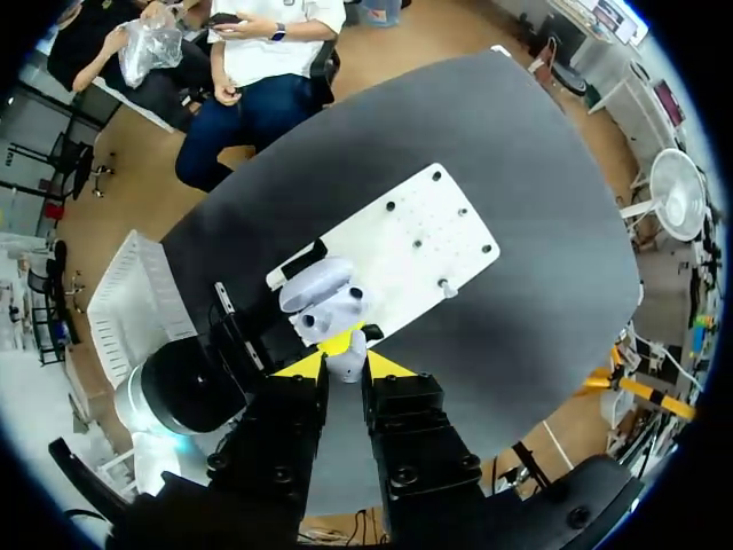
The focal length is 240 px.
Between the small white earbud at (344, 367) and the point at (277, 273), the one that lies farther from the camera is the point at (277, 273).
Measured from the camera, the farther of the point at (503, 124) and the open case at (324, 298) is the point at (503, 124).
The vector from the point at (277, 273) to the point at (329, 337) has a length of 20.9 cm.
Of the pair the point at (438, 171) and the point at (391, 372), the one farther out is the point at (438, 171).
The depth at the point at (236, 346) is 16.4 cm.
The point at (239, 290) is at a depth of 33.9 cm.
The depth of the point at (329, 337) is 14.1 cm.
